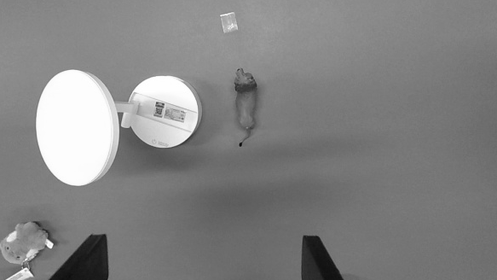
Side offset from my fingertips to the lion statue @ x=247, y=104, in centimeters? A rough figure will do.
4 right
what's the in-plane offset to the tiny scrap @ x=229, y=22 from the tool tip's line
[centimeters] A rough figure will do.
1 right; 18 up
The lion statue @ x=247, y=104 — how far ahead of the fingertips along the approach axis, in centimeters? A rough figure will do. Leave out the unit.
35
